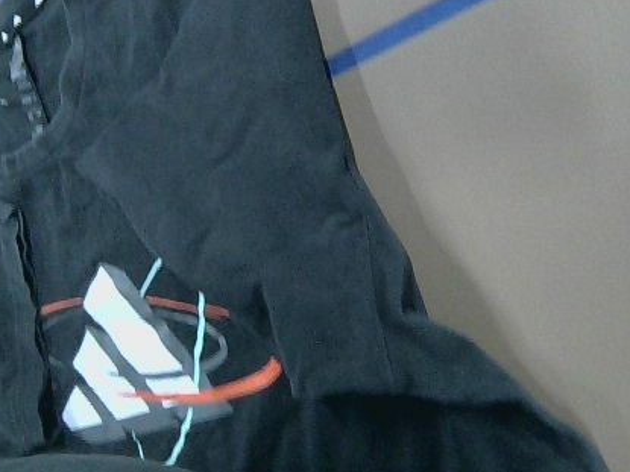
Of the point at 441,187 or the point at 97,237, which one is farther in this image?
the point at 97,237

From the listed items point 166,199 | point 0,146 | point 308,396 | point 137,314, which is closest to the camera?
point 308,396

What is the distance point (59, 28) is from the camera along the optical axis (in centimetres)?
43.1

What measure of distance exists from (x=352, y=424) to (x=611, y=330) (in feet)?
0.469

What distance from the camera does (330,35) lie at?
0.345m

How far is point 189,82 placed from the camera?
0.388 meters

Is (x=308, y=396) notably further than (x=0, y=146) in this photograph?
No

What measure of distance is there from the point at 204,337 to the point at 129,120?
137 mm

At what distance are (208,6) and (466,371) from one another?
0.227 m

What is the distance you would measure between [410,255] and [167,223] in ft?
0.505

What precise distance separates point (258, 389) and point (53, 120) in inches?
8.48

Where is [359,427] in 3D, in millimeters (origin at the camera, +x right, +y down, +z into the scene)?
(24, 102, 375)

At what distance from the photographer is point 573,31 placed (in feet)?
0.945

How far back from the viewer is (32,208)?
1.577ft

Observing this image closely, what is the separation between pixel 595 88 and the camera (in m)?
0.288

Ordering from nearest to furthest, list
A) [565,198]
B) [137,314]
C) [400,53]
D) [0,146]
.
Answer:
[565,198]
[400,53]
[137,314]
[0,146]

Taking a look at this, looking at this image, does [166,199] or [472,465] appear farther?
[166,199]

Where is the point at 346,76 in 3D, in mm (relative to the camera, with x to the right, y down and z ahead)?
(16, -78, 346)

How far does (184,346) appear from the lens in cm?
43.4

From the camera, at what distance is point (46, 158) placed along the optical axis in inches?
18.18

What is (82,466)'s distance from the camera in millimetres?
251

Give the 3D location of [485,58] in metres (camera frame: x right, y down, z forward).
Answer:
(0.075, -0.078, 0.309)

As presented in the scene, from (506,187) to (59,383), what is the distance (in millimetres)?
354
